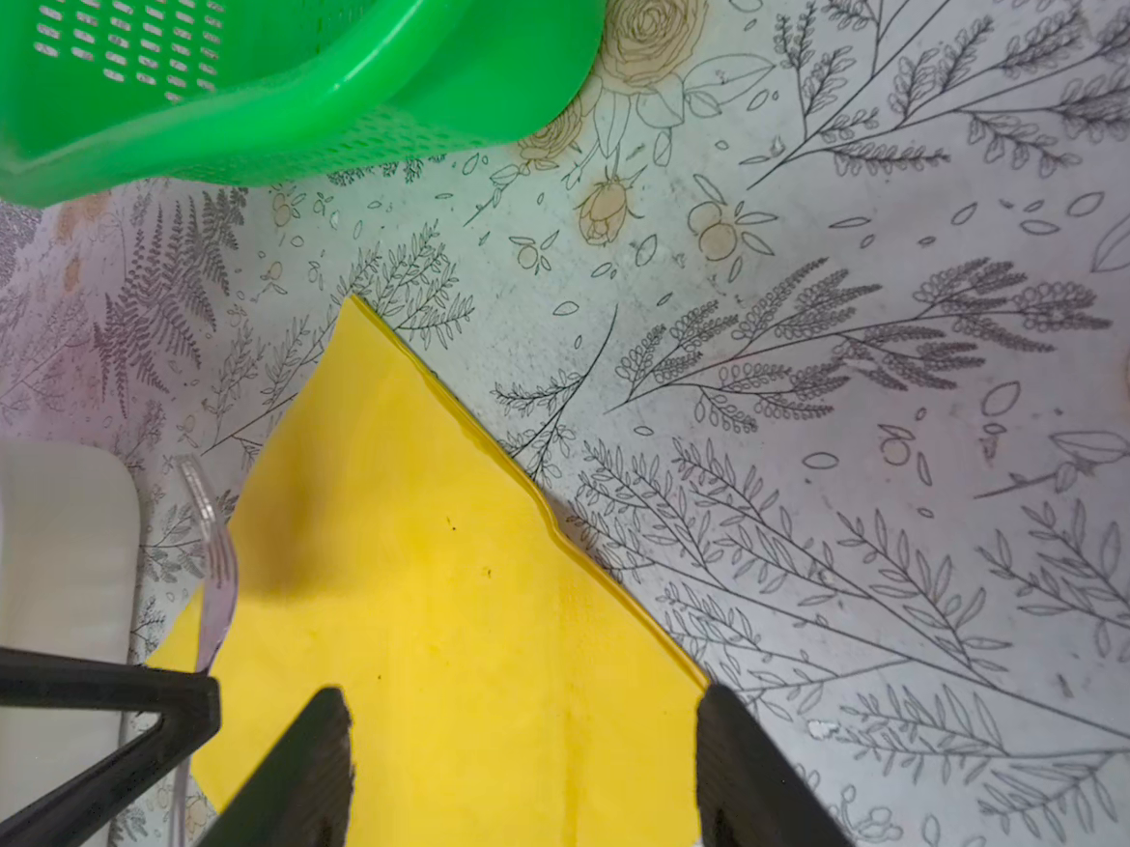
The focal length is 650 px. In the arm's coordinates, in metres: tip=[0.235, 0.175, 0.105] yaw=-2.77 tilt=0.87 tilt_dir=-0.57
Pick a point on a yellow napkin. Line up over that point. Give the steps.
Yellow napkin: pixel (420, 594)
Where the gripper would land: (718, 621)
Offset right in the image ≈ -0.101 m
Offset up in the image ≈ -0.001 m
Image right, in the arm's axes = (cos(yaw), sin(yaw)) = (cos(-2.77), sin(-2.77)) = (-0.932, -0.363)
Image up, in the arm's axes = (-sin(yaw), cos(yaw)) = (0.363, -0.932)
Move = offset right × image right + offset up × image up = -0.101 × (-0.932, -0.363) + (-0.001) × (0.363, -0.932) = (0.094, 0.038) m
Goal = tip + move = (0.235, 0.175) + (0.094, 0.038) = (0.329, 0.213) m
Distance to move = √(0.094² + 0.038²) = 0.101 m
Lined up before moving (within 0.02 m)? 0.101 ≥ 0.02, so no
